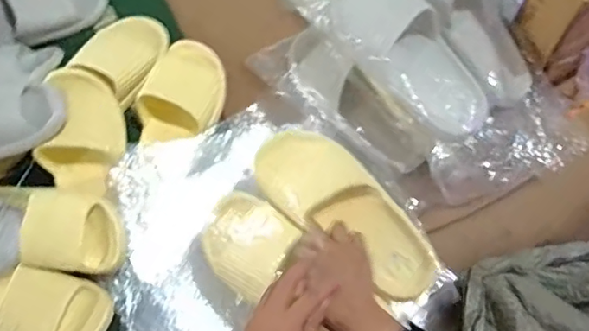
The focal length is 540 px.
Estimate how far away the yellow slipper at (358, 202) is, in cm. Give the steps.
Edge pixels: (264, 142), (434, 282)
Real size across the line of sight: about 25.6 cm
Apparent size = sqrt((434 - 264)^2 + (282 - 142)^2) = 220 px
Depth = focal length * real size / apparent size = 540 * 25.6 / 220 = 62.8 cm
